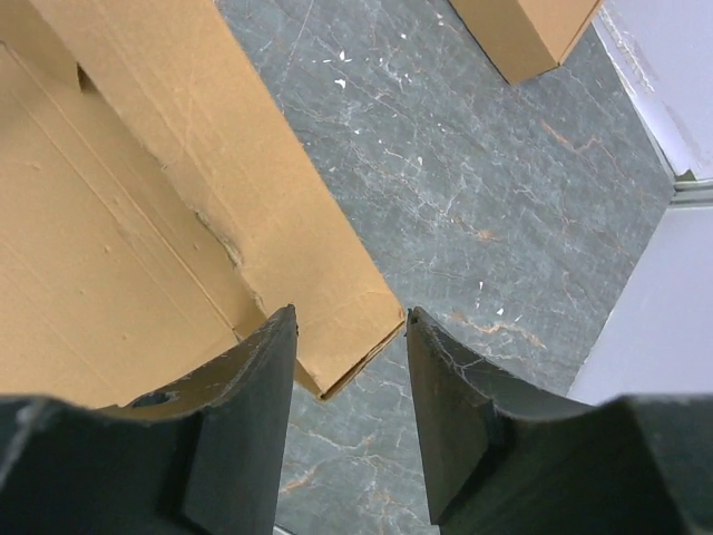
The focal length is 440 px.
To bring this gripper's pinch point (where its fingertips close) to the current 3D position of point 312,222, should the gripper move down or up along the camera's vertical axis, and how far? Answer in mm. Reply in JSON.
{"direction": "up", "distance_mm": 38}

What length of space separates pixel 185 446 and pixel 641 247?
75.9 centimetres

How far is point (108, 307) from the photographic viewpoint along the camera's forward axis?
322mm

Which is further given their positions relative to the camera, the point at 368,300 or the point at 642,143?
the point at 642,143

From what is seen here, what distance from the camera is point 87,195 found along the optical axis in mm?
310

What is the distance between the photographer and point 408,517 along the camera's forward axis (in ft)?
1.56

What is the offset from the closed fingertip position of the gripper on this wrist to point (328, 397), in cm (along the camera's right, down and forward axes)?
(-1.2, 4.6, 6.5)

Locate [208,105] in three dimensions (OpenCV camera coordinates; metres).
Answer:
(-0.060, -0.067, 0.177)

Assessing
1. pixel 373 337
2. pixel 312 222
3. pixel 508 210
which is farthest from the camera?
pixel 508 210

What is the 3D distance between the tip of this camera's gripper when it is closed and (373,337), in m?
0.08

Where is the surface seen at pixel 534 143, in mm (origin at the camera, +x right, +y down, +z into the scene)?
(217, -154, 529)

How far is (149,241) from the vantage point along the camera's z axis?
1.089ft

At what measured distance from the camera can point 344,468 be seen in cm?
43.2

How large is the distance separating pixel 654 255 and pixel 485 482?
76.2cm

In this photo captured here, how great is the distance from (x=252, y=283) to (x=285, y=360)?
0.08 m

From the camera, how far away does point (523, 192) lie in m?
0.53

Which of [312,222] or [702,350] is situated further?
[702,350]

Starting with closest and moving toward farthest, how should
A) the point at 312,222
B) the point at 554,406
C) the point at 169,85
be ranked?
1. the point at 554,406
2. the point at 169,85
3. the point at 312,222

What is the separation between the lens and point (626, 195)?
62.9cm

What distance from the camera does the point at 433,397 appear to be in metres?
0.10

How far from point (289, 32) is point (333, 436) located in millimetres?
372

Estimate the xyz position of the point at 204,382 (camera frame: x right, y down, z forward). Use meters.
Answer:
(-0.030, 0.022, 0.085)

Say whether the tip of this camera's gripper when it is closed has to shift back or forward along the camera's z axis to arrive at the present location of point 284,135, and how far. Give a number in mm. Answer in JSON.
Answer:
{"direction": "forward", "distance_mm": 44}

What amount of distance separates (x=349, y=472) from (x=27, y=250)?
33.8 cm

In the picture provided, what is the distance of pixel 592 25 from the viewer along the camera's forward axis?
566 mm

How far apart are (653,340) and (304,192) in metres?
0.61

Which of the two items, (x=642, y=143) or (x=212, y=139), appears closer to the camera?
(x=212, y=139)
